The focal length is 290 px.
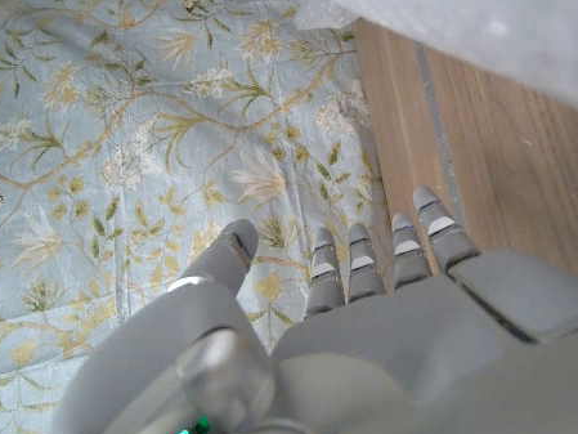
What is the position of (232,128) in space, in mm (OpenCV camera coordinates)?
(-107, -160, 589)

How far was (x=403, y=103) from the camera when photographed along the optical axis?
0.360 metres

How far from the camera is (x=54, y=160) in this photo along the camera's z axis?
0.648 m

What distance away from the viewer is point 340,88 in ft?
1.907

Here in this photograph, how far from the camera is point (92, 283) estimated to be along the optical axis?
21.93 inches

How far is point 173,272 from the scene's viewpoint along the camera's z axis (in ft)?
1.734

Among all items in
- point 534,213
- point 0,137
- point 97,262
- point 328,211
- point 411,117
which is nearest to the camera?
point 534,213

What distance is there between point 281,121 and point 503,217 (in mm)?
463

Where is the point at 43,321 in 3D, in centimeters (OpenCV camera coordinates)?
(-42.0, 16.8, 55.0)

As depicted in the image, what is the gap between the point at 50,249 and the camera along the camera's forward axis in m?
0.593

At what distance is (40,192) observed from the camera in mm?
633

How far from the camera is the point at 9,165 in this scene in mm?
664

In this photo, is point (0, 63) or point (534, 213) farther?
point (0, 63)

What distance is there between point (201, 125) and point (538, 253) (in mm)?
573

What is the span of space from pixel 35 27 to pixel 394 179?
88.2 cm

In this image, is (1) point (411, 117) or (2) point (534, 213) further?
(1) point (411, 117)

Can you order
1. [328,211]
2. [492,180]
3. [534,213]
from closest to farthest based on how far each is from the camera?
[534,213] < [492,180] < [328,211]

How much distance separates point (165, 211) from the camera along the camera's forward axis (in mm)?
560

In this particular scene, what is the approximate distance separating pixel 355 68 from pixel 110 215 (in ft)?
1.810

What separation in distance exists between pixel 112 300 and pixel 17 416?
8.32 inches

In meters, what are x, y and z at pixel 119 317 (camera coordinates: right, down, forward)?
(-0.287, 0.160, 0.530)

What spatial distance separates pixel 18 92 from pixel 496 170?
92.4cm

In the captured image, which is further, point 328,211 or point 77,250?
point 77,250
